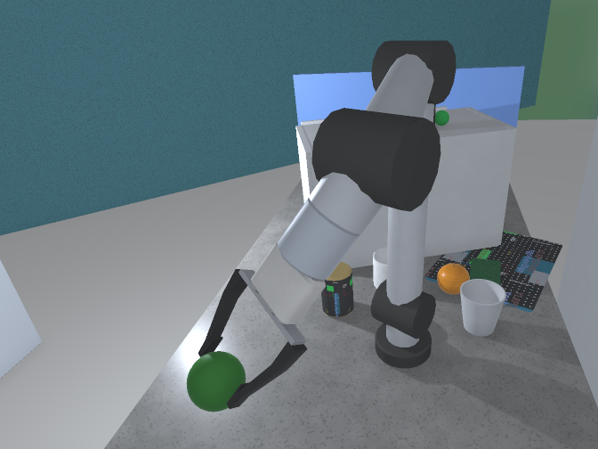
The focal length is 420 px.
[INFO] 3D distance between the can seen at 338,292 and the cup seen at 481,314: 30.1 centimeters
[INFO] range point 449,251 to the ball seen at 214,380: 85.0 centimeters
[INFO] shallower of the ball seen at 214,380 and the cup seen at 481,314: the ball
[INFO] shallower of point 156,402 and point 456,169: point 156,402
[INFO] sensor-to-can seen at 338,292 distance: 93.1 centimeters
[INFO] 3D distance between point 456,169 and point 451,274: 27.0 centimeters
